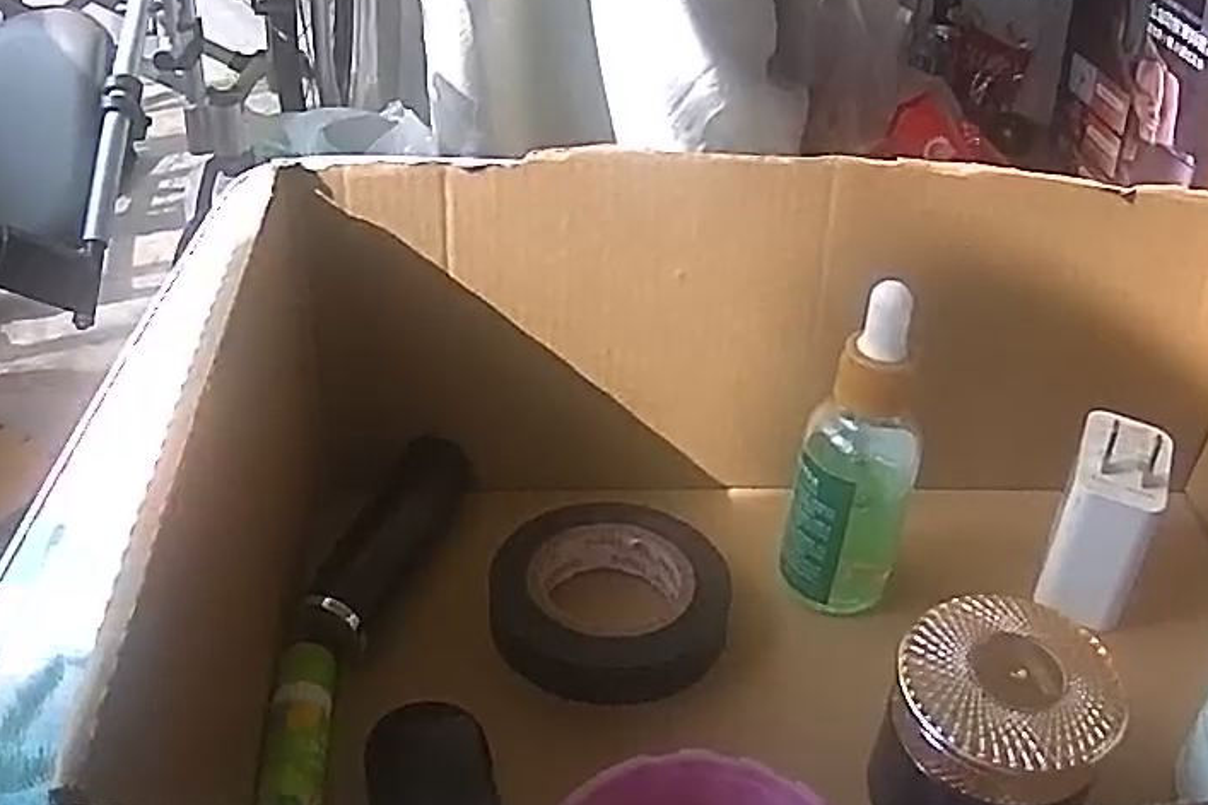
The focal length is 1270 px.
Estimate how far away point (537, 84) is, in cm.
137.3
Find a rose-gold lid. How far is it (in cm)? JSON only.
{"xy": [1002, 708], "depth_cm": 27.7}
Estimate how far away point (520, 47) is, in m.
1.340
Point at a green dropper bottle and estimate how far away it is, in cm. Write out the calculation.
Location: (856, 477)
Opposite edges: (803, 434), (920, 461)
Span in pixels = √((920 - 803)² + (461 - 434)²) = 120 px
Actual span ≈ 3.3 cm
Depth = focal length × actual span / span in pixels = 1270 × 3.3 / 120 = 34.9 cm
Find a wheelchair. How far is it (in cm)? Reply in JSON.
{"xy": [38, 120], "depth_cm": 102.1}
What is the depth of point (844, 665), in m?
0.349
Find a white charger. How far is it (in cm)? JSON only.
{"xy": [1104, 520], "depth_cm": 33.6}
